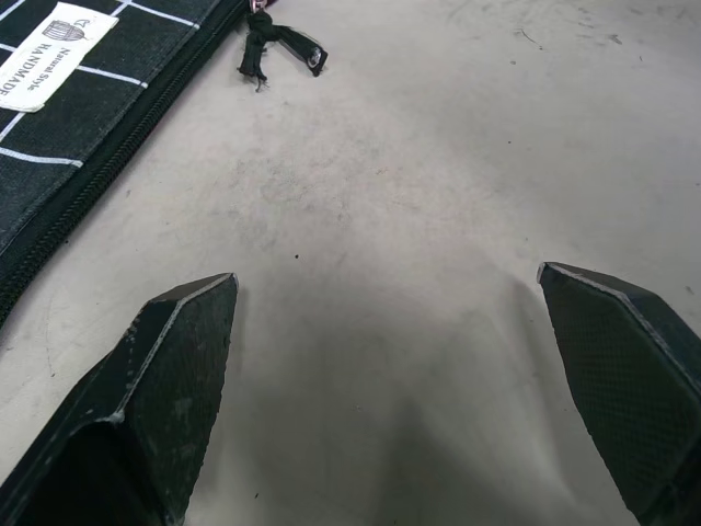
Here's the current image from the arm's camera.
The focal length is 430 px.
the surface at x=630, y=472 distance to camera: 2.7 inches
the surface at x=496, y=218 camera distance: 4.8 inches
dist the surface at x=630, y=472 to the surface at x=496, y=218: 2.8 inches
